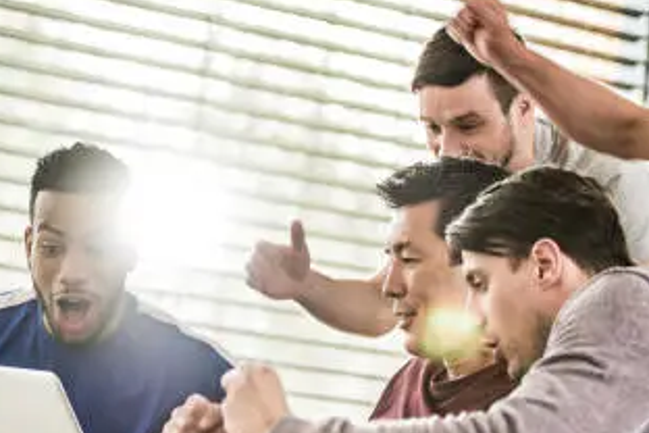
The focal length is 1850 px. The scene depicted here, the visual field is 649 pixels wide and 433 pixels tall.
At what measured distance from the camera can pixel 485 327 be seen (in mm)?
2028

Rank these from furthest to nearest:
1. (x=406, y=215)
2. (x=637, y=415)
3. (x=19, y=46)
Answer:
1. (x=19, y=46)
2. (x=406, y=215)
3. (x=637, y=415)

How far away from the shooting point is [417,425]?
1741mm

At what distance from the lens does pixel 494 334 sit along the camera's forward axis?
201 centimetres

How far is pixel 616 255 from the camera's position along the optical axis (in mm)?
2039

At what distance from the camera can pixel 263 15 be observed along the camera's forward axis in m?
4.11

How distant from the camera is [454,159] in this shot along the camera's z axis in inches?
104

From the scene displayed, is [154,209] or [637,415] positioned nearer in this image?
[637,415]

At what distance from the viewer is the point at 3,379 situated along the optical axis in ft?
7.63

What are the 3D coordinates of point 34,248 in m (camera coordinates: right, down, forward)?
(-0.48, 0.05, 3.08)

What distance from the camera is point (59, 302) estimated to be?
300 cm

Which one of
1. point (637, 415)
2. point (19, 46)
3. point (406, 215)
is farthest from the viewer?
point (19, 46)

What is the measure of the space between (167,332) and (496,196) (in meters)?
1.07

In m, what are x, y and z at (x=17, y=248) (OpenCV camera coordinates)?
(-0.63, 0.07, 3.79)

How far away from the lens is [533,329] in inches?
78.1

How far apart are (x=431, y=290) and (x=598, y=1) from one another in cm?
212

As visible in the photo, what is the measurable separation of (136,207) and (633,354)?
7.38 feet

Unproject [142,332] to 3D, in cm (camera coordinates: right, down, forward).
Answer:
(-29, 19, 298)

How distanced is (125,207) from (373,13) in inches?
50.0

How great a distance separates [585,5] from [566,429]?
2872 mm

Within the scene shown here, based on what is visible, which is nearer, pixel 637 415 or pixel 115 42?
pixel 637 415

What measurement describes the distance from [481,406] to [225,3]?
1.96 metres

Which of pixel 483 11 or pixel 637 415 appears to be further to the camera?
pixel 483 11
